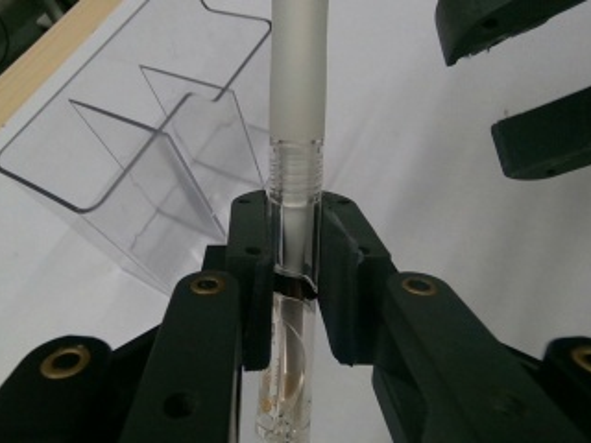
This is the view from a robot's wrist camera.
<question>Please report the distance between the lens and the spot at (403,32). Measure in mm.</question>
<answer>305</answer>
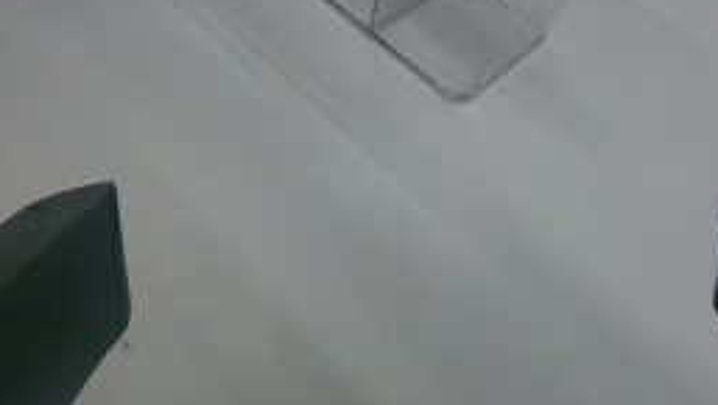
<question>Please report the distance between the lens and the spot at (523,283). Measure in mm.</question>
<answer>174</answer>
